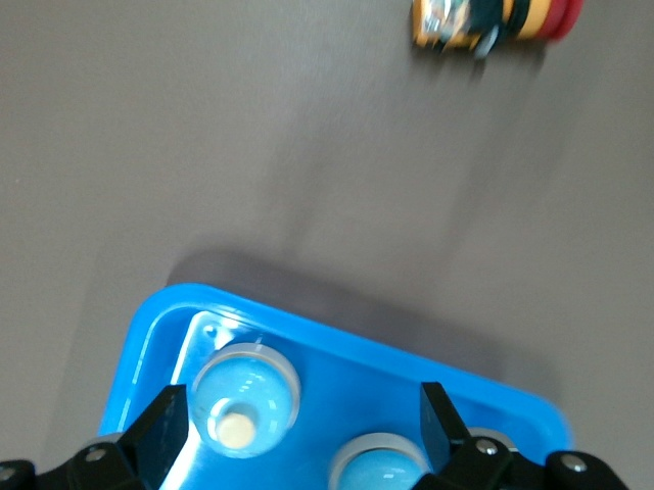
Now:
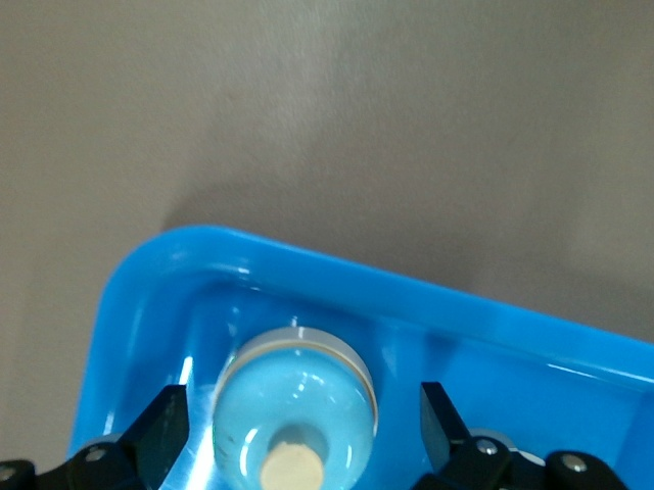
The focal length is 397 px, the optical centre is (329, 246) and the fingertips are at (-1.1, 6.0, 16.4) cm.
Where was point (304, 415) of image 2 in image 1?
[247, 399]
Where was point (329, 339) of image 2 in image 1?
[273, 354]
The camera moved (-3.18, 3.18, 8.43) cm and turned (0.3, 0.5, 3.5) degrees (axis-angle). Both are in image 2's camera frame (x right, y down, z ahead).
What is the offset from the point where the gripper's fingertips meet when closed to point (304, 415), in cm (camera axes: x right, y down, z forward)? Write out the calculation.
Same point in image 1: (247, 399)
Lens distortion: small
With the camera's turn undone = (247, 399) rotated by (-0.3, -0.5, -3.5) degrees = (253, 407)
Disparity in x = 253 - 304 = -51 px
Pixels from centre = 253 - 329 = -76 px
Depth = (focal length · move right - pixels from centre · move ahead) / disparity = (397 · (-3.18) - (-76) · 8.43) / (-51) = (-1262.46 - (-640.68)) / (-51) = -621.78 / (-51) = 12.2 cm
Right of the camera = (x - centre x) · depth / focal length = (304 - 329) · 12.2 / 397 = -0.8 cm
Down from the camera = (y - centre y) · depth / focal length = (415 - 246) · 12.2 / 397 = 5.2 cm
From the fingertips = (right, down, depth) - fingertips = (-0.8, 5.2, 12.2) - (-1.1, 6.0, 16.4) = (0.3, -0.8, -4.2) cm
Would closing now pinch that exact spot? maybe
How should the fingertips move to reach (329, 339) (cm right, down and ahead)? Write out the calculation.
Same point in image 1: (273, 354)
Lens distortion: small
With the camera's turn undone = (273, 354) rotated by (-0.3, -0.5, -3.5) degrees = (276, 360)
Disparity in x = 276 - 329 = -53 px
Pixels from centre = 276 - 329 = -53 px
Depth = (focal length · move right - pixels from centre · move ahead) / disparity = (397 · (-3.18) - (-53) · 8.43) / (-53) = (-1262.46 - (-446.79)) / (-53) = -815.67 / (-53) = 15.4 cm
Right of the camera = (x - centre x) · depth / focal length = (329 - 329) · 15.4 / 397 = 0.0 cm
Down from the camera = (y - centre y) · depth / focal length = (339 - 246) · 15.4 / 397 = 3.6 cm
From the fingertips = (right, down, depth) - fingertips = (0.0, 3.6, 15.4) - (-1.1, 6.0, 16.4) = (1.1, -2.4, -1.0) cm
Would closing now pinch that exact spot? no
